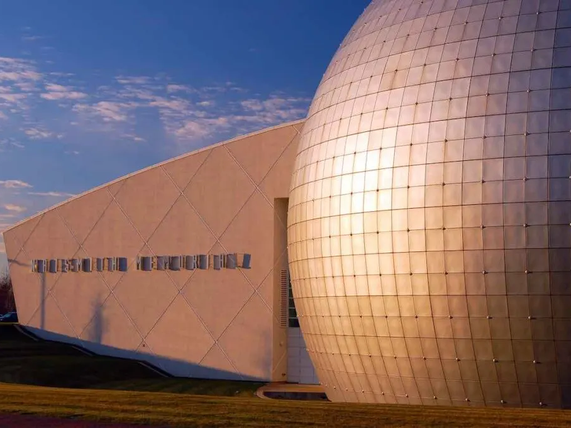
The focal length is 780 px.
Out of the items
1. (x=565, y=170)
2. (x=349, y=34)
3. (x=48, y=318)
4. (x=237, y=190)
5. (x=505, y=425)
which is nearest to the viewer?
(x=505, y=425)

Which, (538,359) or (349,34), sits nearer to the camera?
(538,359)

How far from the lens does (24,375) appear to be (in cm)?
4120

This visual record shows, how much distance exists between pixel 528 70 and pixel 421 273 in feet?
24.2

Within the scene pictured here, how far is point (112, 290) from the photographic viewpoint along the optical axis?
163 feet

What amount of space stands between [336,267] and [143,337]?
23.1m

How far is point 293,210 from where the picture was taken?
31602 mm

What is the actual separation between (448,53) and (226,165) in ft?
66.3

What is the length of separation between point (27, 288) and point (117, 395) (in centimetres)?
3331

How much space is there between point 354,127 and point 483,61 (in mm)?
5092

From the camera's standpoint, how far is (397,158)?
1038 inches

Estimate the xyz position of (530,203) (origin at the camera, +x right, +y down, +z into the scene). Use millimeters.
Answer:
(7444, -325, 23820)

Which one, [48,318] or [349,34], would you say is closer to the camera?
[349,34]

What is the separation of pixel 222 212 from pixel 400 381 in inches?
803

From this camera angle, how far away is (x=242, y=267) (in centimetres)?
4387

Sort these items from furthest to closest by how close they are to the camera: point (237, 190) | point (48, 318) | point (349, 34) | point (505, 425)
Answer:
point (48, 318)
point (237, 190)
point (349, 34)
point (505, 425)

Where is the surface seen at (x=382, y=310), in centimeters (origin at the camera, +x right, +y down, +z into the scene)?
(328, 327, 2637)

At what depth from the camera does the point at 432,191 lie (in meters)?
25.3

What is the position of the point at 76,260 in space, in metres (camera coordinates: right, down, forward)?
(-13.97, 3.11, 51.89)

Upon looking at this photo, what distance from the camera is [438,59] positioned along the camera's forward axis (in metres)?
27.1

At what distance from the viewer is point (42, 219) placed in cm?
5425

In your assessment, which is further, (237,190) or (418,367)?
(237,190)

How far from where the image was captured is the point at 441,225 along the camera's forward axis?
2499cm
